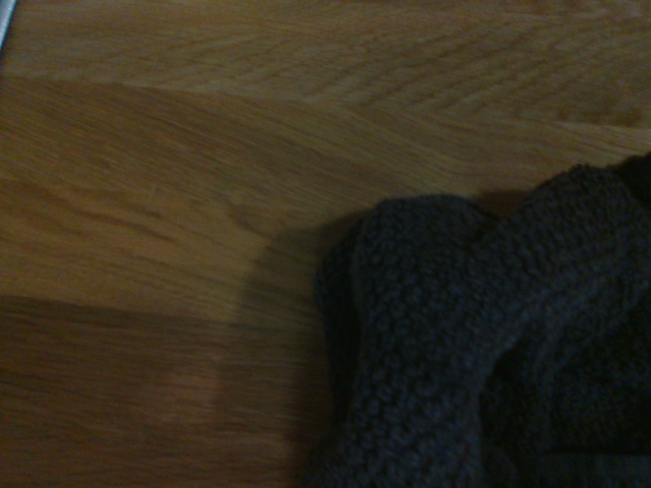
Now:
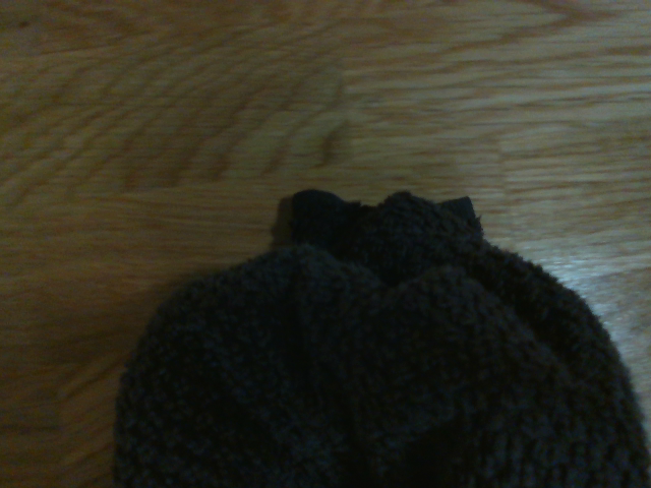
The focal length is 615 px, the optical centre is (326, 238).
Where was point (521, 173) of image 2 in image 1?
out of view
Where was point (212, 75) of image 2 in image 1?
out of view
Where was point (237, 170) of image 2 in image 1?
out of view
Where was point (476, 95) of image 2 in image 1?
out of view
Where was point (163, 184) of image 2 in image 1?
[619, 122]
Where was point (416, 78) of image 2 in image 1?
out of view
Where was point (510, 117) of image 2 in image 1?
out of view
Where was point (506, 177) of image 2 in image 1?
out of view
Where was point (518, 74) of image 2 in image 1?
out of view
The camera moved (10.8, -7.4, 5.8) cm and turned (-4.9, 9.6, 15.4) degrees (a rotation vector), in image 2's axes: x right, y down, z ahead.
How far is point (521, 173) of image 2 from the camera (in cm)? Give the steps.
In image 1: out of view, so can't triangulate
Depth ≈ 20.3 cm
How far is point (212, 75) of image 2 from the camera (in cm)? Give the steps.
In image 1: out of view, so can't triangulate
Depth ≈ 20.5 cm
